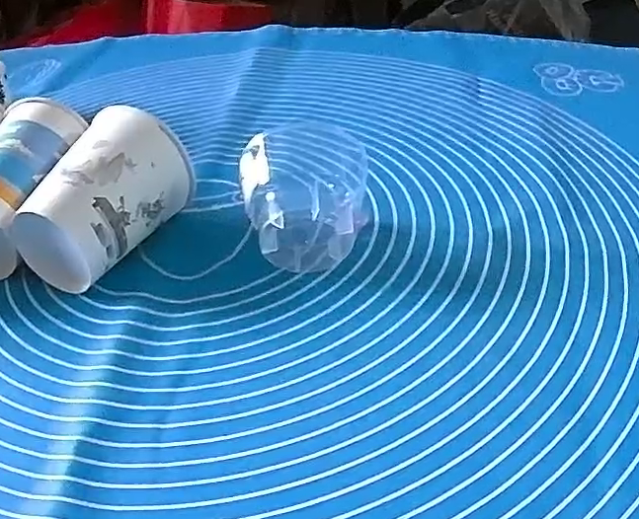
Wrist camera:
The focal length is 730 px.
Query: how far behind point (553, 473), depth-wise, is point (602, 197)? Tell me briefly.
Result: It's 0.152 m deeper.
Query: In three-dimensional space, how far apart are point (481, 231) and point (553, 473)? Tell me briefly.
Result: Estimated: 0.154 m.
Query: Of point (189, 309) and point (371, 403), which sits deeper in the scene? Tell me briefly.
Result: Point (189, 309) is the more distant one.
